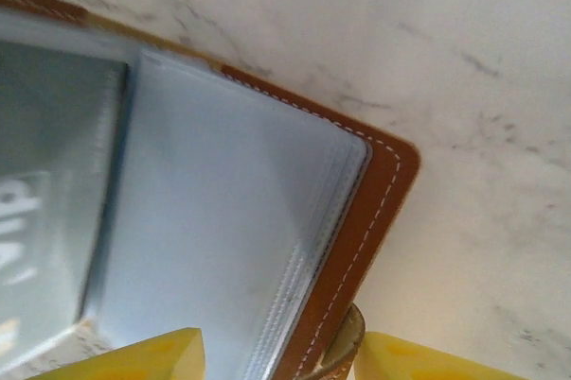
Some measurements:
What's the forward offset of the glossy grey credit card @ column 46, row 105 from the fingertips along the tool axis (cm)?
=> 1.4 cm.
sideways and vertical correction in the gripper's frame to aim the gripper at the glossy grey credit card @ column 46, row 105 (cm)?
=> 5.2 cm left and 5.8 cm up.
